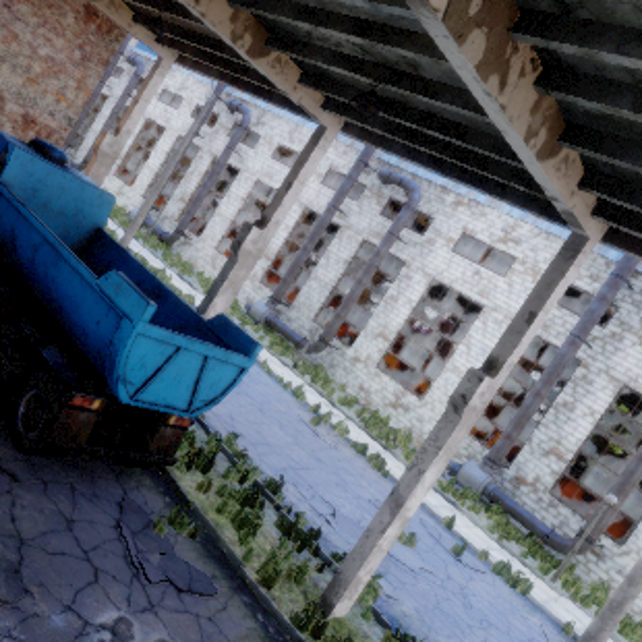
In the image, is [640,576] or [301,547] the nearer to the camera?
[301,547]

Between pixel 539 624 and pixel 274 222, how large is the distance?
12.5 m

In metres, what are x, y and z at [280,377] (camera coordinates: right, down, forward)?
(-1.74, 2.09, 26.10)

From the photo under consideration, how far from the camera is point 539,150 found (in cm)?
880

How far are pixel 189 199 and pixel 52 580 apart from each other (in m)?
37.3

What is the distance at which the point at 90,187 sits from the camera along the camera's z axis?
45.8 ft

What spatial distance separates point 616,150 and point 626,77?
4.61 ft

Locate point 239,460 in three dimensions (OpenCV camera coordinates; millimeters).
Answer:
(-1998, 3157, 15593)

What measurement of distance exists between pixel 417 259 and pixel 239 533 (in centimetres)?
2303

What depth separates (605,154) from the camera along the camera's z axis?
864 centimetres

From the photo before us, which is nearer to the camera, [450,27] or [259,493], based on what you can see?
[450,27]

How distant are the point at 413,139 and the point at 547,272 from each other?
3.45 meters

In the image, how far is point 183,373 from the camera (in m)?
10.5

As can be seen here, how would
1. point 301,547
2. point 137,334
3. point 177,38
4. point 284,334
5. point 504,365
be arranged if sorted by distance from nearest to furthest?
1. point 137,334
2. point 504,365
3. point 301,547
4. point 177,38
5. point 284,334

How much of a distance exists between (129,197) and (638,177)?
41.7 meters

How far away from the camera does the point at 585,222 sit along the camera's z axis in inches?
430

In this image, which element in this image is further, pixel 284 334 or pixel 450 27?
pixel 284 334

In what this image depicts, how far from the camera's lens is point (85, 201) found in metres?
14.0

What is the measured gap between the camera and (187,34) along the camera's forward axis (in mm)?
15596

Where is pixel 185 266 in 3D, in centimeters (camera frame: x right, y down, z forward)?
(-776, -318, 3639)

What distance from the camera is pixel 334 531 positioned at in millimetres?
15727

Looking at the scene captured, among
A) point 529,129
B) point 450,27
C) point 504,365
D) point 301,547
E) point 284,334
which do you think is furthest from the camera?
point 284,334

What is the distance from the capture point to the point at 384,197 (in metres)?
35.3
